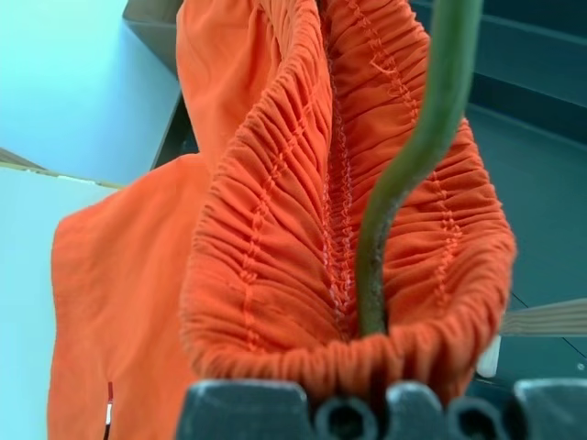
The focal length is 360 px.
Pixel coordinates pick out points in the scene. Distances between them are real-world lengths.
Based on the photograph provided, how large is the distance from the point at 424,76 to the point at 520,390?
0.094 metres

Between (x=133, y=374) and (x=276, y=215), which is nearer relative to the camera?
(x=276, y=215)

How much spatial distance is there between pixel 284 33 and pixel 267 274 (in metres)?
0.085

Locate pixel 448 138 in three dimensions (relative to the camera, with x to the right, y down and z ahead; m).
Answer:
(0.039, -0.020, 0.088)

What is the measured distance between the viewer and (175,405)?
0.592 feet

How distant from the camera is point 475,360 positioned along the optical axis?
0.248ft

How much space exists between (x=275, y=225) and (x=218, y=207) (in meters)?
0.016

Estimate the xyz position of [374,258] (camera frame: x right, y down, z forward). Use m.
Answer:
(0.024, 0.011, 0.101)

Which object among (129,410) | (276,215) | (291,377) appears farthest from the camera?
(129,410)

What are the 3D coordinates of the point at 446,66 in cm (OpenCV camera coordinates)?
(3.4, -3.3, 7.9)

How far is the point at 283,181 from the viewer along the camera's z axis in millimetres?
101

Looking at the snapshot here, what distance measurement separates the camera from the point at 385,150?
11.7 centimetres

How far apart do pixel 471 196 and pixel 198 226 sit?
0.079 metres

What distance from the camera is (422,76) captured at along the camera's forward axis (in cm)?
11.5

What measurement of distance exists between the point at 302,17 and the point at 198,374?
0.106 m

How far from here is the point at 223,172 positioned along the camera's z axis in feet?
0.319

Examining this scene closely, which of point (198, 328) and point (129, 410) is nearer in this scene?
point (198, 328)

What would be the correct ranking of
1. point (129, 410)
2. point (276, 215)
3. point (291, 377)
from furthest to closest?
point (129, 410), point (276, 215), point (291, 377)

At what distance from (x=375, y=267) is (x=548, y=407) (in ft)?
0.169

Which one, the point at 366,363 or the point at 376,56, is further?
the point at 376,56

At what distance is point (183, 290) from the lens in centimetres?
9.0

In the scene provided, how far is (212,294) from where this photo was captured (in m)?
0.089

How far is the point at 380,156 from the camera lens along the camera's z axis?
11.8cm
